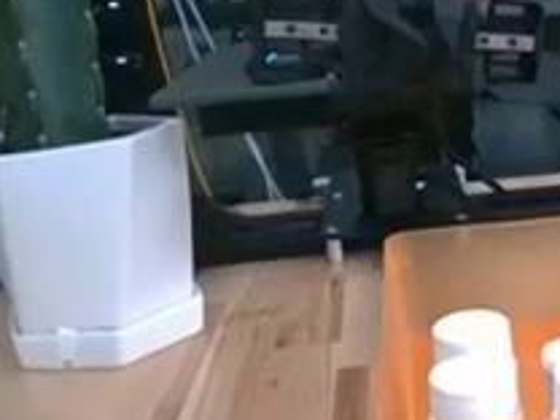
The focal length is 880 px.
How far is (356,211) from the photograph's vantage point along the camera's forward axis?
762 millimetres

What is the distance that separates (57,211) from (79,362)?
10.2 centimetres

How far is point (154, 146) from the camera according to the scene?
59.4 cm

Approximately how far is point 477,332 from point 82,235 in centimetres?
28.7

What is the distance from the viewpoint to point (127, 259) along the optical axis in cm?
58.4

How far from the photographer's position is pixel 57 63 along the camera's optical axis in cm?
58.5

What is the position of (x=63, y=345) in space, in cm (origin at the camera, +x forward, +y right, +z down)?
(59.7, -13.3, 8.8)

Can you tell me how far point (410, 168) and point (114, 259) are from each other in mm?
262

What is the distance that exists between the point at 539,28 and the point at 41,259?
343 millimetres

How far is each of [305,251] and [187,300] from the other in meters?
0.163

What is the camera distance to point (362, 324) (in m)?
0.601

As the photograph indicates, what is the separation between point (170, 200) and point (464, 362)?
0.301m

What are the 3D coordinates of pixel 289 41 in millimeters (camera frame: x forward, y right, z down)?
(557, 9, -100)

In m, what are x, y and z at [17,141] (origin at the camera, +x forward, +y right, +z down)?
(0.605, -0.156, -0.039)

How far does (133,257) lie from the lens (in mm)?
587

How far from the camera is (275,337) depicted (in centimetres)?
60.0

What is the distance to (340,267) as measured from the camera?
718mm

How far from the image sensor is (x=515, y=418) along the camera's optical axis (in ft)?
1.118
